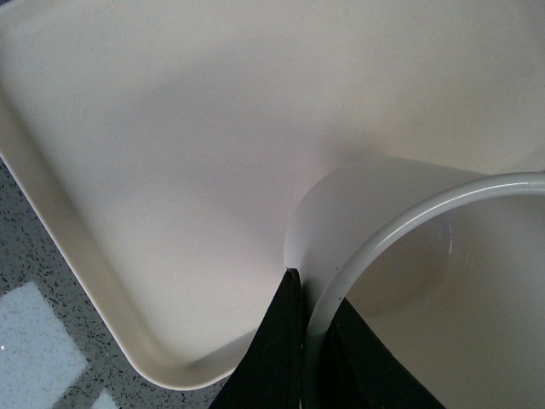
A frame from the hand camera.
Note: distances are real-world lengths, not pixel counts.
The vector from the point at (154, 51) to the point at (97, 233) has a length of 101 mm.
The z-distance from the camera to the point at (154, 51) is 177 mm.
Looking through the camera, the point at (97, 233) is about 180 mm away.
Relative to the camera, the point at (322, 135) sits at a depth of 184 mm.
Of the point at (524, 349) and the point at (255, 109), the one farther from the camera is the point at (255, 109).
